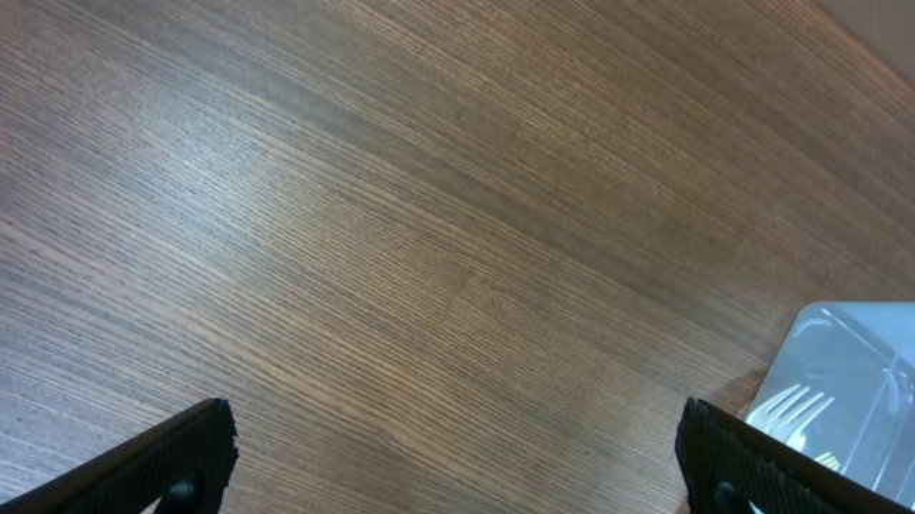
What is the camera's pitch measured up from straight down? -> 13°
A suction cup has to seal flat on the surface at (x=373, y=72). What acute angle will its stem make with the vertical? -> 0°
